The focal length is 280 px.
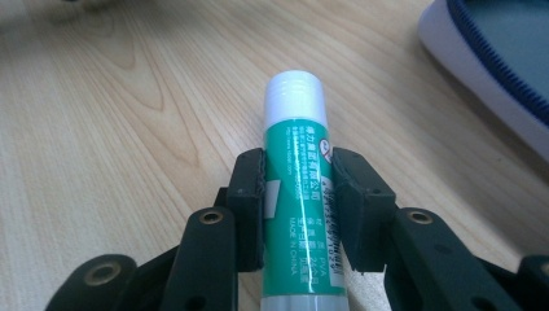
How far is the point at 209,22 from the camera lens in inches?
6.96

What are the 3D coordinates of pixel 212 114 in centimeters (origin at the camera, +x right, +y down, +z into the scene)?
(-3.0, -2.0, 13.9)

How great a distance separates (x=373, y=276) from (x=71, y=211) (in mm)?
119

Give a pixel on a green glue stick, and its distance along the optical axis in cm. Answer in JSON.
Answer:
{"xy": [298, 195], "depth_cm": 8.4}

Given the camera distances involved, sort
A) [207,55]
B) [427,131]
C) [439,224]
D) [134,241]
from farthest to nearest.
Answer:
[207,55] → [427,131] → [134,241] → [439,224]

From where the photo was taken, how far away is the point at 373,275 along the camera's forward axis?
0.093 m

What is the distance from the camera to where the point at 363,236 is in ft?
0.238

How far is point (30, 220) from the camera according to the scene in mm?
113

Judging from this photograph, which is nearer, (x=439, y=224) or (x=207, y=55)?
(x=439, y=224)

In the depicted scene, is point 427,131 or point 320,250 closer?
point 320,250

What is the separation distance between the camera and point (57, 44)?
0.172m

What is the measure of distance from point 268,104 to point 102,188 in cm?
8.0

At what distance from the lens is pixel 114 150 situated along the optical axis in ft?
0.425

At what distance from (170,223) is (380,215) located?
80 mm

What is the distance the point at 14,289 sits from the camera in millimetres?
100

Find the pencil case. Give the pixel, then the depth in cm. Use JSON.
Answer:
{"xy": [492, 71], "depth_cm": 9.8}

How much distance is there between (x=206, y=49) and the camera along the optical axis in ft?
0.537

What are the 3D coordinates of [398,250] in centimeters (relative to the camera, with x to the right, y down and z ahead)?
(2.9, 2.3, 6.6)

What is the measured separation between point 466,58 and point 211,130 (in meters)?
0.111
